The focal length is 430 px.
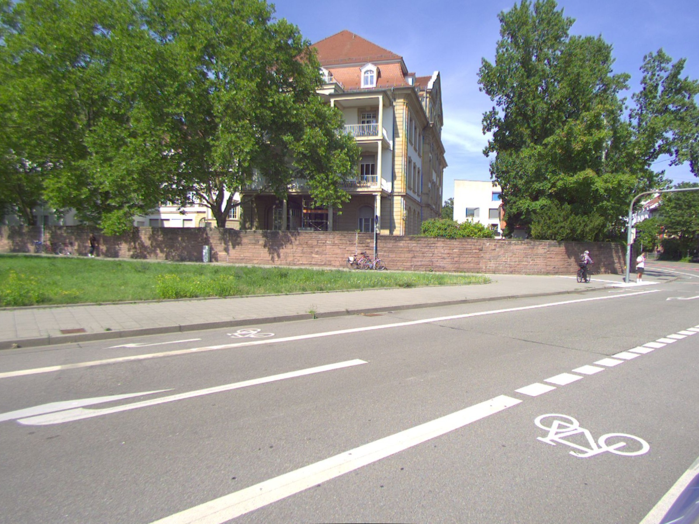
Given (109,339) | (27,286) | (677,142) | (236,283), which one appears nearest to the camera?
(109,339)

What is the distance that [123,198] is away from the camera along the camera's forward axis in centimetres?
2884

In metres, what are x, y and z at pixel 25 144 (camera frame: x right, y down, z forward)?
(-21.89, -7.66, 30.10)

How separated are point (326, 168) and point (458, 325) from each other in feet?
70.3

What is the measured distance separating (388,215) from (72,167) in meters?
25.5

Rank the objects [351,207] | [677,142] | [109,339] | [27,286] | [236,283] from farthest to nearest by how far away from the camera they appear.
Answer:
[351,207] → [677,142] → [236,283] → [27,286] → [109,339]

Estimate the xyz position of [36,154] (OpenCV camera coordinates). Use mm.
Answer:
(-21260, -7054, 30343)

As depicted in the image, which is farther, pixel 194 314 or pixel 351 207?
pixel 351 207

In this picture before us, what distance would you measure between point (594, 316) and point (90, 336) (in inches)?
434

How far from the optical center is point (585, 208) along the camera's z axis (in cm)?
2869

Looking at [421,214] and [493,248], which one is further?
[421,214]

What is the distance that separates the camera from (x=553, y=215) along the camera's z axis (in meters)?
29.4

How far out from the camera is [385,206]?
3991cm

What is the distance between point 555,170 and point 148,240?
3025cm

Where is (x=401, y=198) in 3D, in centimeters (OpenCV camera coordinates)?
(484, -562, 3954)

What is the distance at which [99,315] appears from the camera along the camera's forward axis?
8.85 meters

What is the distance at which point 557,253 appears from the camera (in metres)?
29.1

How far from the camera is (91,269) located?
18.5 m

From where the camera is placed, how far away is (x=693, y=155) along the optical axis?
89.9 ft

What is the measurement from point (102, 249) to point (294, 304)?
29.4m

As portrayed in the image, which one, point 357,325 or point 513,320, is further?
point 513,320

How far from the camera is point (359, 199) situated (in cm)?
4064

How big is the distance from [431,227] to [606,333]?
1971 centimetres
